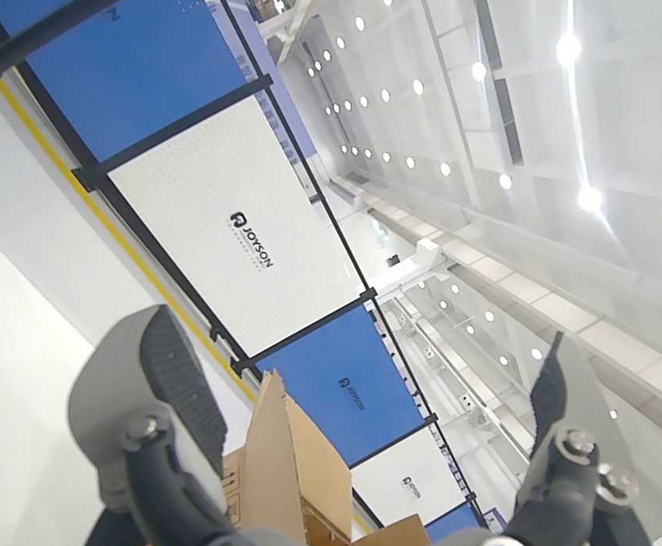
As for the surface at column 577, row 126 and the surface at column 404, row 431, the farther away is the surface at column 577, row 126.
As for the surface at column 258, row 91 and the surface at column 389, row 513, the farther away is the surface at column 389, row 513.
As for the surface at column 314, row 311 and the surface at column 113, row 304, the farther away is the surface at column 314, row 311.
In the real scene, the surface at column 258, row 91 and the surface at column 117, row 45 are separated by 0.70 m, point to point.
